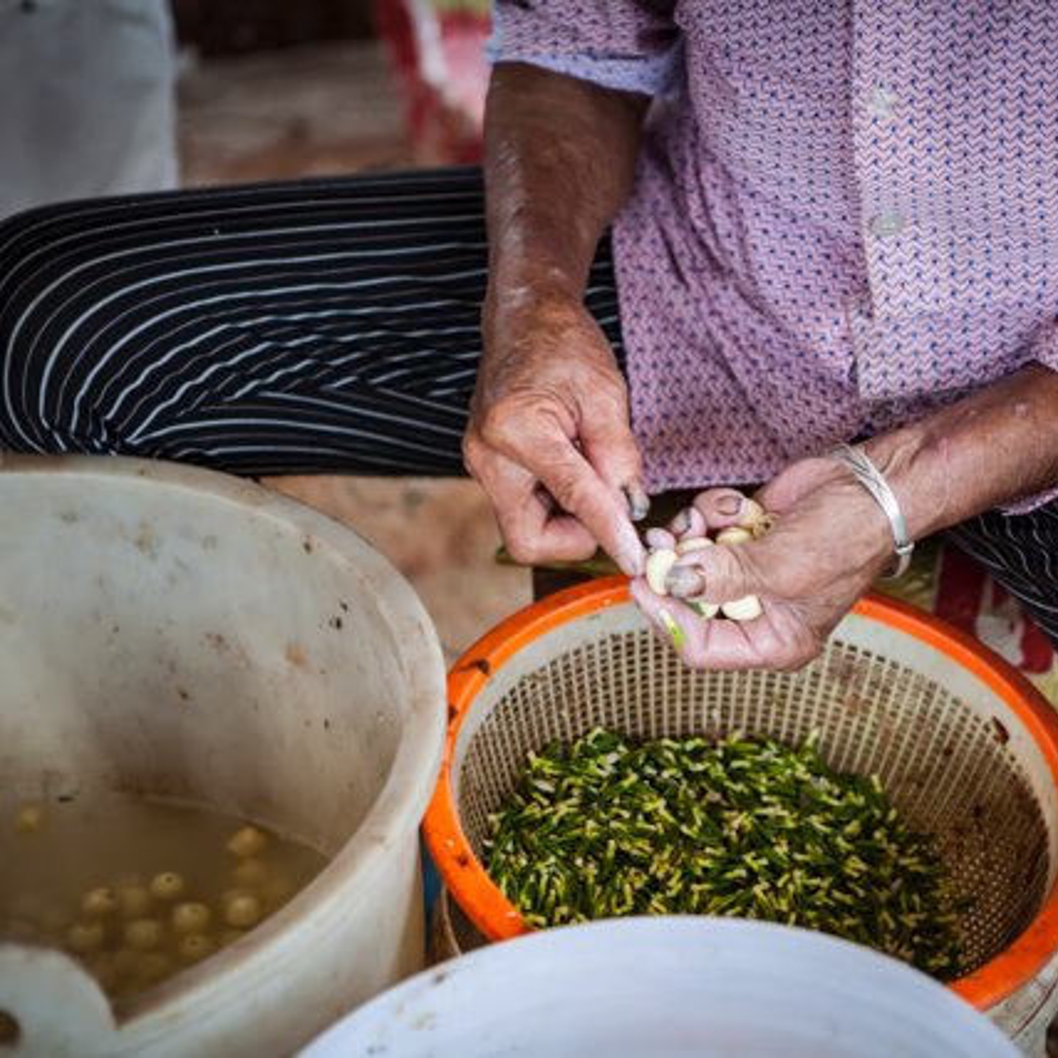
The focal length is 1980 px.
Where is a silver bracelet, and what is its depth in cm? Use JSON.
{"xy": [880, 496], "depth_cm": 90.7}
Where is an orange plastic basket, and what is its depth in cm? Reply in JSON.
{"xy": [861, 717], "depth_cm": 104.6}
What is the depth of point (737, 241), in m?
1.01
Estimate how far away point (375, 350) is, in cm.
103.1
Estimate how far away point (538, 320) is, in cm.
95.3
